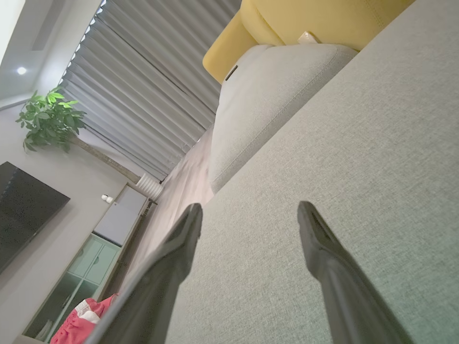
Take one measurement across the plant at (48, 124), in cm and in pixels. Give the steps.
True size ≈ 77.1 cm
Edge pixels: (32, 150), (65, 99)
Apparent size = sqrt((65 - 32)^2 + (150 - 99)^2) = 61 px
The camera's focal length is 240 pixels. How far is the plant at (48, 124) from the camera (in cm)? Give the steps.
Distance from the camera = focal length * true size / apparent size = 240 * 77.1 / 61 = 303.3 cm
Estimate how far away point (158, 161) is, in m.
4.20
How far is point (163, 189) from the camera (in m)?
3.69
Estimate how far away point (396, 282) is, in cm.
14.5
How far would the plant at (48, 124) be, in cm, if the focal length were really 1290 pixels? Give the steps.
Distance from the camera = focal length * true size / apparent size = 1290 * 77.1 / 61 = 1630.5 cm
